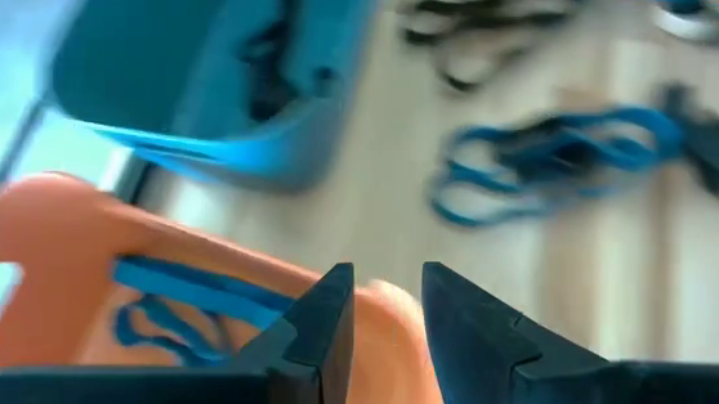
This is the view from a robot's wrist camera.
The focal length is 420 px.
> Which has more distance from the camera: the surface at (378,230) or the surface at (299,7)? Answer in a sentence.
The surface at (299,7) is more distant.
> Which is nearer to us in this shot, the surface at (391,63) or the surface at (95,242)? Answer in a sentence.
The surface at (95,242) is nearer the lens.
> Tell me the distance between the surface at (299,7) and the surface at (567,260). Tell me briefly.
31.9 centimeters or so.
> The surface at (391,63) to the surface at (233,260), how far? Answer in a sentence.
It's about 21.6 centimeters.
